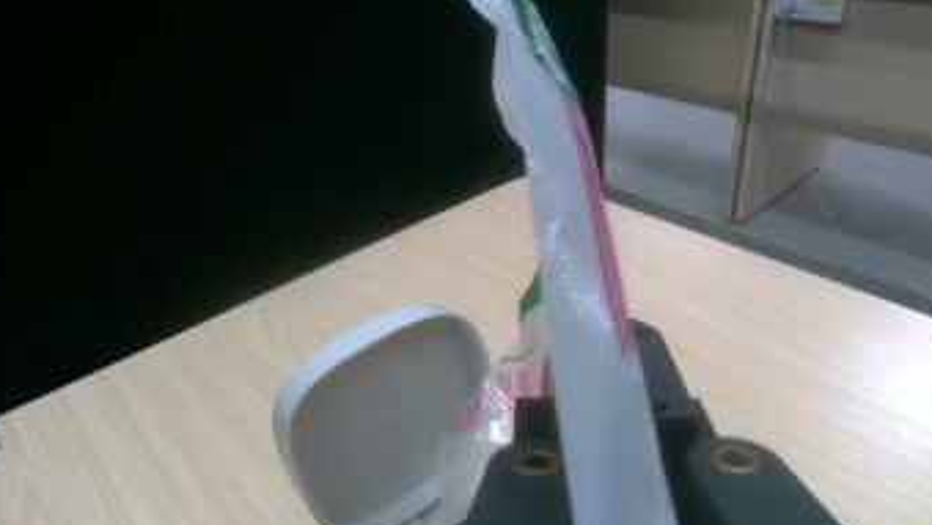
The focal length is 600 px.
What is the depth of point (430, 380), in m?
0.200
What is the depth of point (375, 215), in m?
0.855
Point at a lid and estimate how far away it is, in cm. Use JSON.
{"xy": [375, 394], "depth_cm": 18.4}
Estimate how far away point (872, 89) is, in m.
1.461
